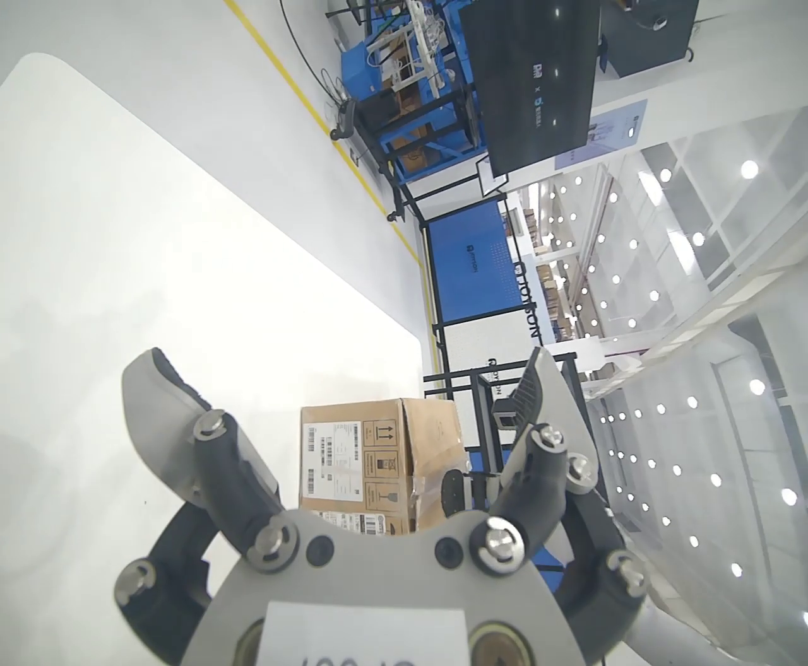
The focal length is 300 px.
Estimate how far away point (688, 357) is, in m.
4.474
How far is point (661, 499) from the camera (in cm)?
479.5
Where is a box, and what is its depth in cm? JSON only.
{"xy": [374, 463], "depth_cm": 37.7}
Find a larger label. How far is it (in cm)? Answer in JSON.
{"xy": [332, 447], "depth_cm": 40.5}
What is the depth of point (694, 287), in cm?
378.6
